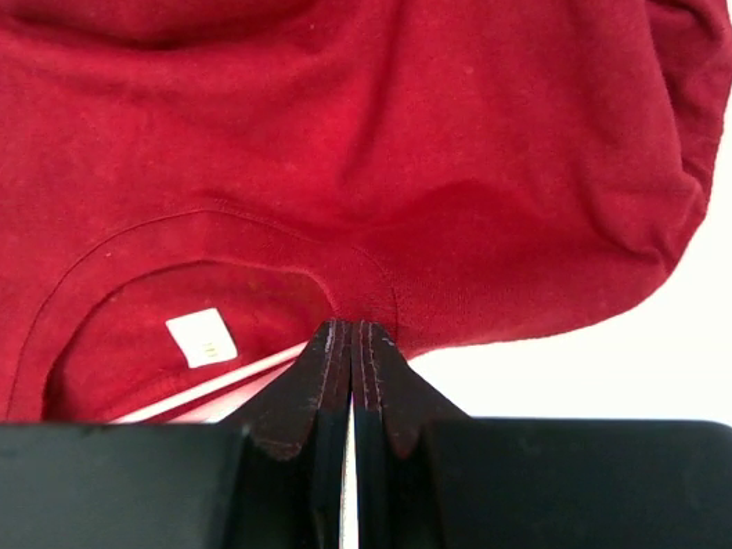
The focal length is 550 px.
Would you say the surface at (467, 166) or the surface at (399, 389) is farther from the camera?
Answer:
The surface at (467, 166) is more distant.
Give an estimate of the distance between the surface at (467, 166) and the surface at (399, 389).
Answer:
It comes to 12.3 centimetres.
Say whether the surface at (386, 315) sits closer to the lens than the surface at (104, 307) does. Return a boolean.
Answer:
true
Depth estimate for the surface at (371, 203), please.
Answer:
Maybe 20.2 centimetres.
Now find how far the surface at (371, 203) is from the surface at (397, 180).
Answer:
I get 1.3 centimetres.
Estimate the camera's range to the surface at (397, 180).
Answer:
Somewhere near 20.0 centimetres.
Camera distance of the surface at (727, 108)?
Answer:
The camera is 20.2 centimetres from the surface at (727, 108).
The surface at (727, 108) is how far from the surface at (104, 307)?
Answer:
26.1 centimetres or so.
